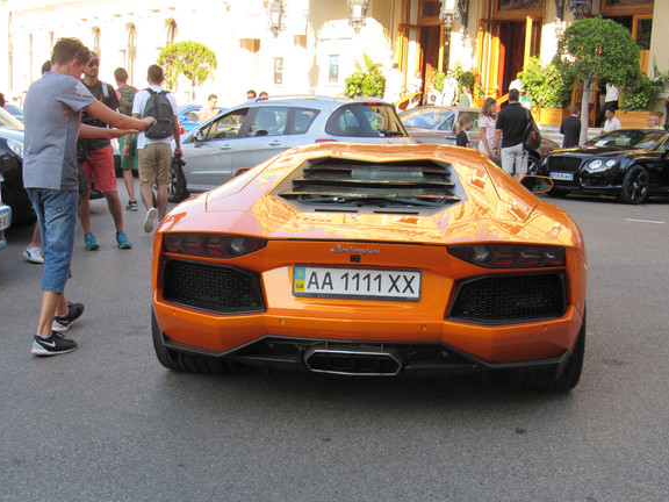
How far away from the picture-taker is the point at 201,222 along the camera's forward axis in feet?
12.2

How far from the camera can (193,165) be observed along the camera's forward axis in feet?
40.8

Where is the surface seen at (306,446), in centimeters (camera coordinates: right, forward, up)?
(-11, 338, -79)

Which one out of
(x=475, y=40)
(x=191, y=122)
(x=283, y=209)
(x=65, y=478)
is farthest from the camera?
(x=475, y=40)

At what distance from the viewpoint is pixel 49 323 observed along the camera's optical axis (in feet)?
15.4

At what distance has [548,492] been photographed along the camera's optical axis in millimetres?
2983

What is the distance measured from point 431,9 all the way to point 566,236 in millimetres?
30536

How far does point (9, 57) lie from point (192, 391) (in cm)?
6311

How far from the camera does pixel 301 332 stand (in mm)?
3456

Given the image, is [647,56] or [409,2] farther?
[409,2]

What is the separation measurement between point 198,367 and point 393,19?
30454 mm

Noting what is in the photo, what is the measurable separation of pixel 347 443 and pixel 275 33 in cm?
3344

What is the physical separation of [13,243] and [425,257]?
658 centimetres

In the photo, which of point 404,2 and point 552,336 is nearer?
point 552,336

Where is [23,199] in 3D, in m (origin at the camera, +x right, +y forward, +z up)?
(-3.24, 8.80, 0.54)

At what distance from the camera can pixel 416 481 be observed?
10.0ft

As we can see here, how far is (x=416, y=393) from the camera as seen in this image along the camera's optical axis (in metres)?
4.06

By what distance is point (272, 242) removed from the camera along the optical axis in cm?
349

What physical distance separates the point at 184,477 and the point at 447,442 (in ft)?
3.56

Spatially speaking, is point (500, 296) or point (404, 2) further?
point (404, 2)

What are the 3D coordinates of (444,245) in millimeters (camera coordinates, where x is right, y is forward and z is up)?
(443, 3392, 21)

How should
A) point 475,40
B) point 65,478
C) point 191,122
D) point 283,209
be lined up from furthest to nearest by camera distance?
1. point 475,40
2. point 191,122
3. point 283,209
4. point 65,478

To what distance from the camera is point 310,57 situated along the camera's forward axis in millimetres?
35289
